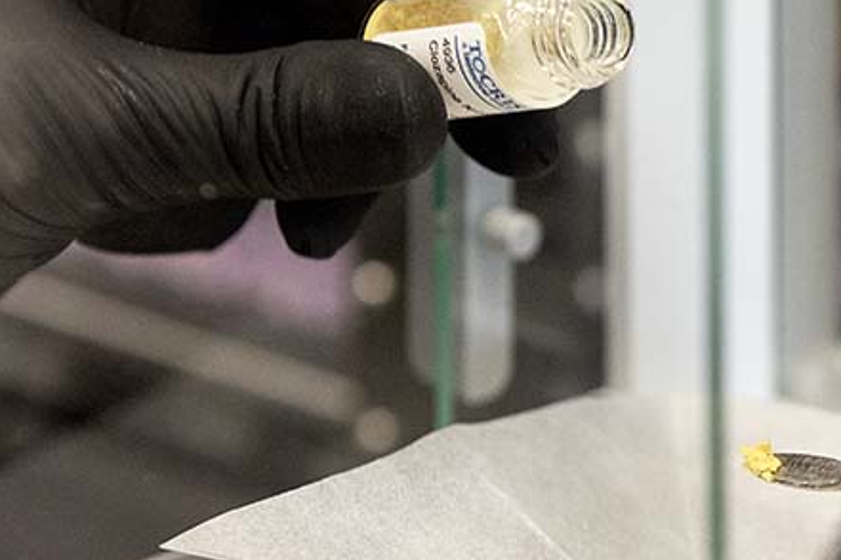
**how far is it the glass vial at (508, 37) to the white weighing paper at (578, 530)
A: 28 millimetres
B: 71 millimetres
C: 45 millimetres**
B

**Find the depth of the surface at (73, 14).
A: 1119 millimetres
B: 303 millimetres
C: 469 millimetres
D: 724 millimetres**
C

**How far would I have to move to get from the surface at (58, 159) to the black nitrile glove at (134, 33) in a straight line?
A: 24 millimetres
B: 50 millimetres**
A

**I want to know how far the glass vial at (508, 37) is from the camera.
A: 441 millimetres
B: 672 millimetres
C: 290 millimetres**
A

